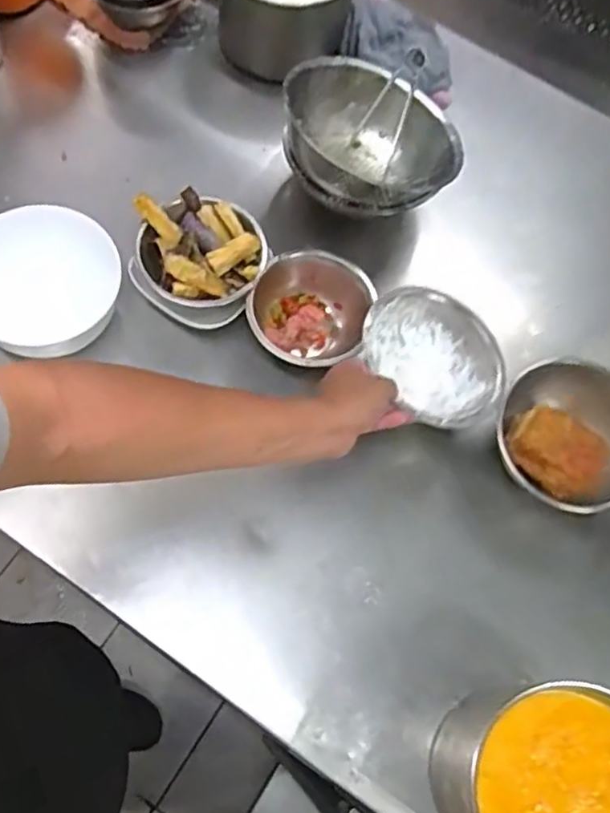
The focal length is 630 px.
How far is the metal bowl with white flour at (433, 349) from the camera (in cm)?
73.5
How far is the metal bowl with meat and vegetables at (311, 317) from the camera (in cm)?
77.7
